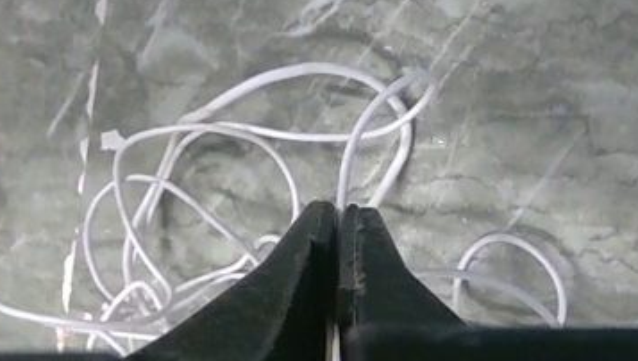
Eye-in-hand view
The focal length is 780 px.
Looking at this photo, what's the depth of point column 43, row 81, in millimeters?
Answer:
232 mm
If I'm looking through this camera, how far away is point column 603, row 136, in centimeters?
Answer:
17.3 cm
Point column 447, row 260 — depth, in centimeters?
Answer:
19.7 cm
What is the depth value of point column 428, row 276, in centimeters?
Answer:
20.0 cm
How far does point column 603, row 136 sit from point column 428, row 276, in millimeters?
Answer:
57 mm
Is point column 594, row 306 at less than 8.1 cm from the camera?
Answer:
no
